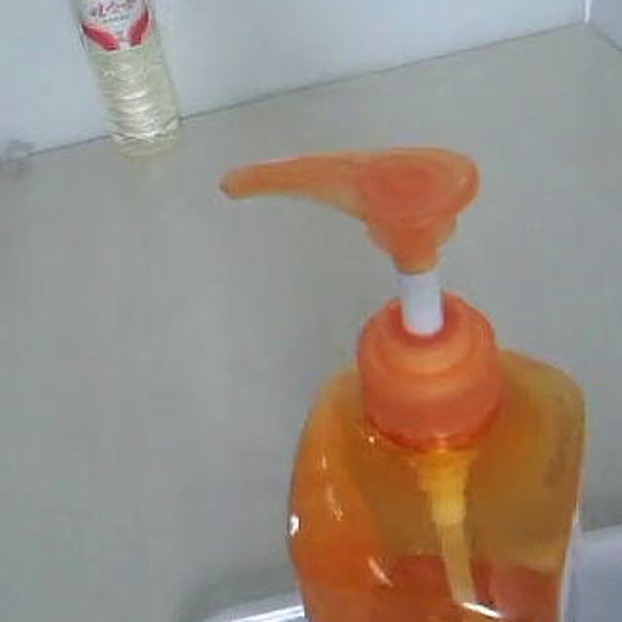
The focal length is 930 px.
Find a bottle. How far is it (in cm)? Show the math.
Pixel: (434, 495)
Edges: (291, 487), (583, 434)
Size in the image = √((583 − 291)² + (487 − 434)²) = 297 px
True size ≈ 7.9 cm
Distance from the camera = focal length × true size ÷ size in the image = 930 × 7.9 ÷ 297 = 24.7 cm
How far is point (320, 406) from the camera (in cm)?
27.4
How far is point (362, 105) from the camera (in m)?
0.85
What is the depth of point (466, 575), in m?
0.24
